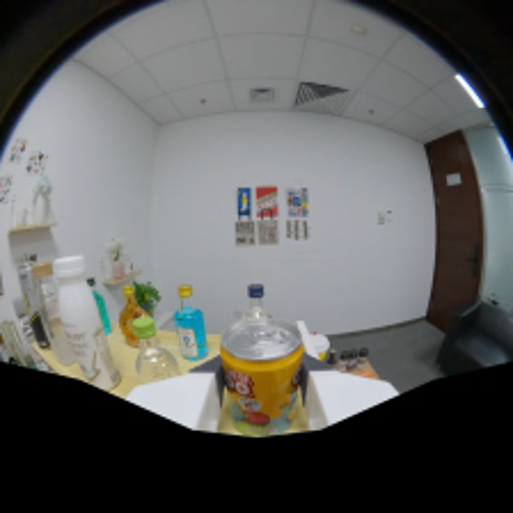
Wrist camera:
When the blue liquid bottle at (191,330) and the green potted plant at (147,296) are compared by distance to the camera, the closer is the blue liquid bottle.
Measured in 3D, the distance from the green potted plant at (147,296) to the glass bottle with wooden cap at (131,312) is 1.253 metres.
